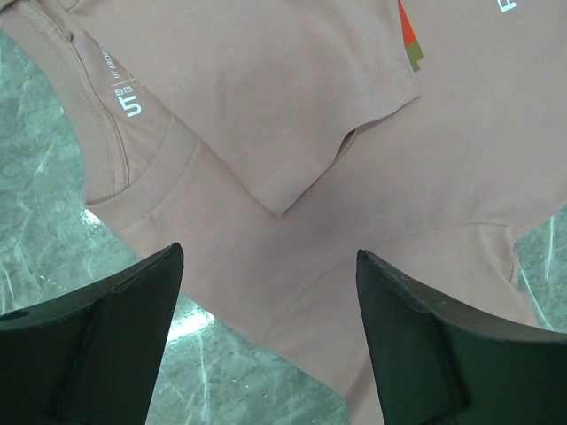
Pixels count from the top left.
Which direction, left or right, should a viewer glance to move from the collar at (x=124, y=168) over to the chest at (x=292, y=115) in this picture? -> Right.
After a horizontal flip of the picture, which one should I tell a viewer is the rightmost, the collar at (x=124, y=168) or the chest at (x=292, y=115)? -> The collar.
